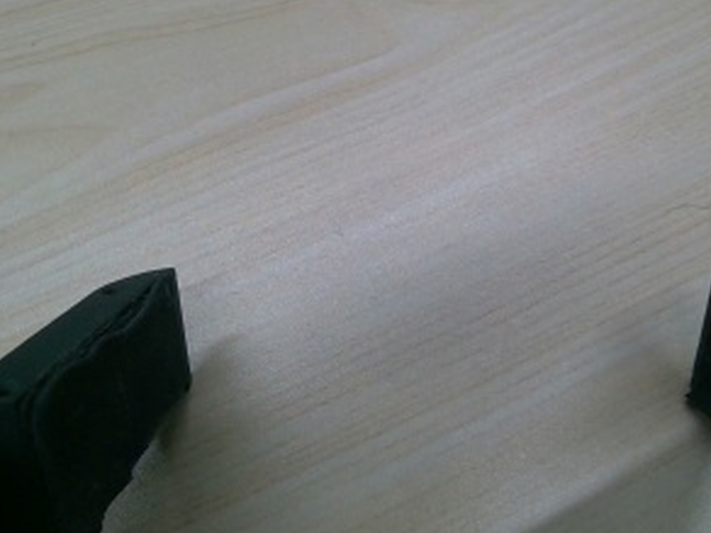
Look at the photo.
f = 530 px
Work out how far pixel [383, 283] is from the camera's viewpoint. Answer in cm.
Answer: Depth: 10.6 cm.
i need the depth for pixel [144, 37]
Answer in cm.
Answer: Looks like 14.2 cm.
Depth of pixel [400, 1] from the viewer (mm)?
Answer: The camera is 142 mm from pixel [400, 1].
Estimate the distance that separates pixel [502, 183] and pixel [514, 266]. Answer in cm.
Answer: approx 2.0 cm
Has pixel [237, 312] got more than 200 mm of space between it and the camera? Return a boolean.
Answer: False
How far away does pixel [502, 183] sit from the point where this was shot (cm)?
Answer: 11.4 cm, roughly.
